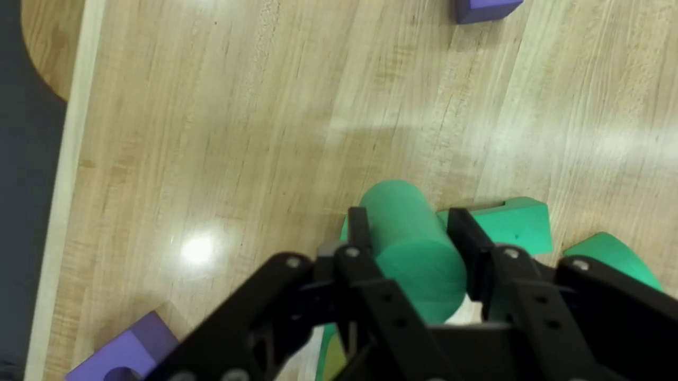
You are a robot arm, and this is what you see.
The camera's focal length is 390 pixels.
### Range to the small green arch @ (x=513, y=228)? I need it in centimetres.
The depth is 28.9cm.

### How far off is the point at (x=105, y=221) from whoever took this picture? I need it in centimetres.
It's about 35.7cm away.

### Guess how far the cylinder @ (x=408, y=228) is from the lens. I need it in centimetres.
16.0cm or so.

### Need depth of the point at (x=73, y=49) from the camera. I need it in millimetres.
Roughly 666mm from the viewpoint.

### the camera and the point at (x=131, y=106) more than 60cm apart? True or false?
False

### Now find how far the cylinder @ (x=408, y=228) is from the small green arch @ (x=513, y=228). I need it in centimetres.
It comes to 16.5cm.

